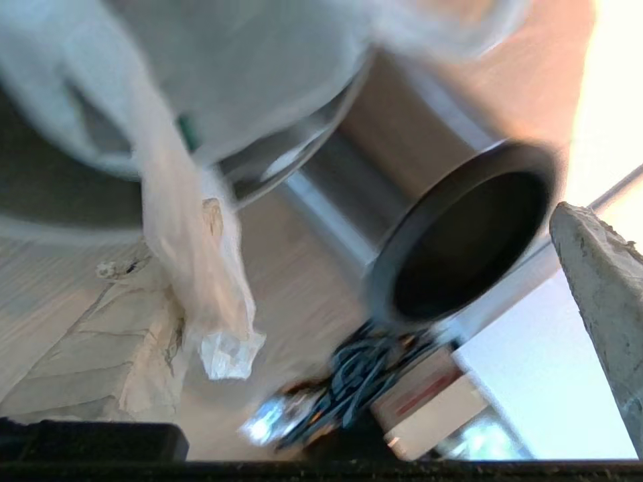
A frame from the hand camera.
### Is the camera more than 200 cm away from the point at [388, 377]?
No.

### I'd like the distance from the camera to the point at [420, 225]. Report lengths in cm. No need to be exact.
29

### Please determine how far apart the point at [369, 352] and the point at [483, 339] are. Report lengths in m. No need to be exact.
0.33

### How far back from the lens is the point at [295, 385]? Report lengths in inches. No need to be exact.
43

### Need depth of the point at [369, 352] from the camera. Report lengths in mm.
1111

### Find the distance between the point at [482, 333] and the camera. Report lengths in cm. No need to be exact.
118

